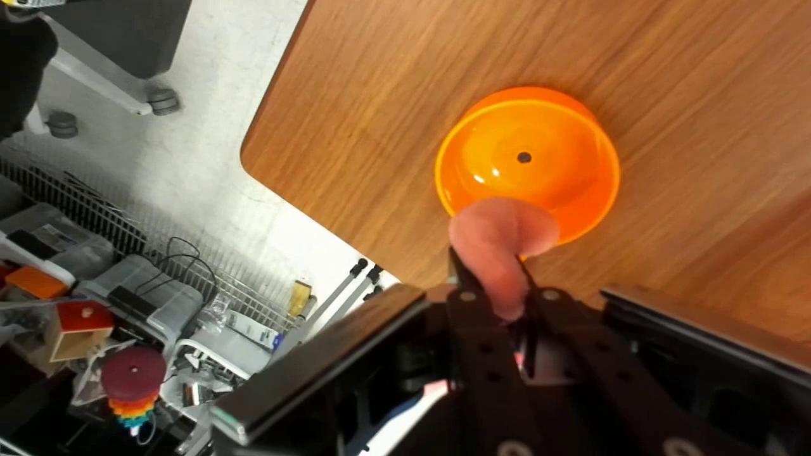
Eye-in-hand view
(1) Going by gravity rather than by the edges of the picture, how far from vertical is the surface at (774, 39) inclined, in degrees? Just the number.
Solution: 90
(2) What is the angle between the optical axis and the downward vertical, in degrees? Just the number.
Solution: 34
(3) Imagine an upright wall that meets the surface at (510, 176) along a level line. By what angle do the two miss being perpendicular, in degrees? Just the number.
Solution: 7
